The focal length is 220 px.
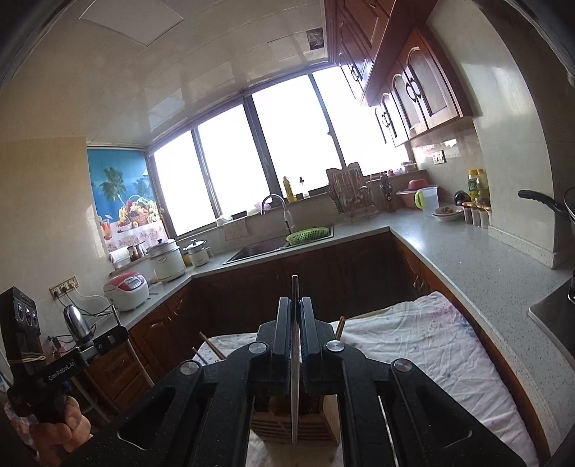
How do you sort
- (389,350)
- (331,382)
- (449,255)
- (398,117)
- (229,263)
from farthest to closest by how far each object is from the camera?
(229,263)
(398,117)
(449,255)
(389,350)
(331,382)

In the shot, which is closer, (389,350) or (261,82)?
(389,350)

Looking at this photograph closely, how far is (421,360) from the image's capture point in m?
0.333

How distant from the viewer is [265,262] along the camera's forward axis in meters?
1.327

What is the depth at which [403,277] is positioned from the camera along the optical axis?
3.401ft

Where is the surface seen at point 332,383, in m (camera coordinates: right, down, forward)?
(0.014, 0.047, 0.064)

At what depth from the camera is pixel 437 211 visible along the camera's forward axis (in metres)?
0.939

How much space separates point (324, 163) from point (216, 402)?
1.873m

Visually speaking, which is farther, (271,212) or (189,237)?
(189,237)

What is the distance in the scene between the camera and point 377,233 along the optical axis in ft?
3.778

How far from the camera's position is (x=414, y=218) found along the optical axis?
1.094 m

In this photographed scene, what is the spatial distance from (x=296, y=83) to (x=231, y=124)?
2.314 ft

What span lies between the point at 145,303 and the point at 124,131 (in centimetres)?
155.8

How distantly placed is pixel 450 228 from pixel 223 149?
74.50 inches

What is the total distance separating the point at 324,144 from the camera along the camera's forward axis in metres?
1.705

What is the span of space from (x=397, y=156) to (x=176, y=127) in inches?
84.89

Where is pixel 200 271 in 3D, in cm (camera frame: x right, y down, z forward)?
(-65.9, 18.2, 150.0)

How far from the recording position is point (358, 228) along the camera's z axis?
1.261 meters

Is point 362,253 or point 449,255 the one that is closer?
point 449,255

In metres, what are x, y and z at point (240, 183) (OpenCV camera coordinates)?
(-0.466, -0.566, 1.910)

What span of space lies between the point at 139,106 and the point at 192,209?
3.828 feet

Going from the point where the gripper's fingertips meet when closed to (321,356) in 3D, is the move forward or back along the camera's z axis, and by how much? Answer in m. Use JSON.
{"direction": "back", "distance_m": 0.056}

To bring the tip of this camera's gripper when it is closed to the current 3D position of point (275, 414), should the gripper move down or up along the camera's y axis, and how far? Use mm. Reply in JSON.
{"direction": "down", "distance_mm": 181}

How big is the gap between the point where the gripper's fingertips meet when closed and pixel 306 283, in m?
1.195

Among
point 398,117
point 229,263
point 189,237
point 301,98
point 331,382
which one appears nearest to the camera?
point 331,382

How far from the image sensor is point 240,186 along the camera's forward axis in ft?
6.296

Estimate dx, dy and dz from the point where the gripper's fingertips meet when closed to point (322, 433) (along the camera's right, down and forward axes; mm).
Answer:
(41, 226, 94)
